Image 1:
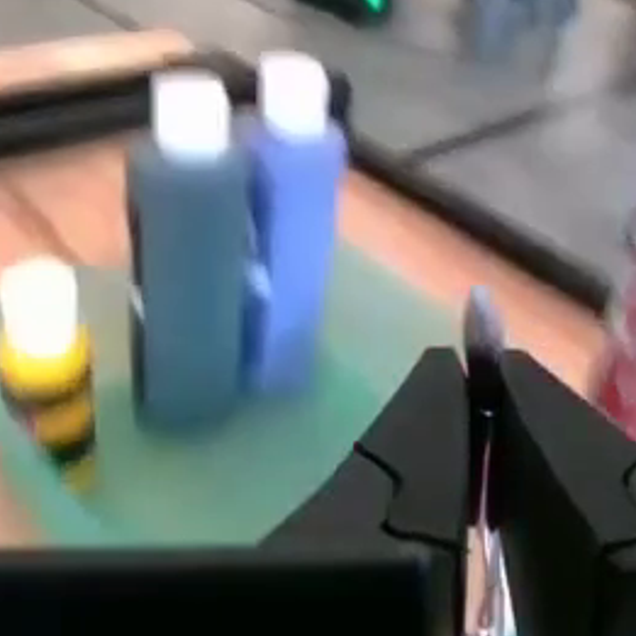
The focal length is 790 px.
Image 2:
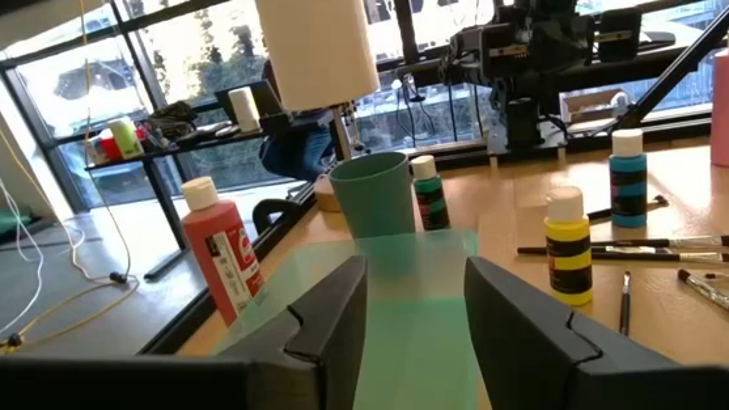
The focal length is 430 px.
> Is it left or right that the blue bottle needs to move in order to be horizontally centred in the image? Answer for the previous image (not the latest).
right
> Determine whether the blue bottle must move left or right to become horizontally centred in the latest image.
left
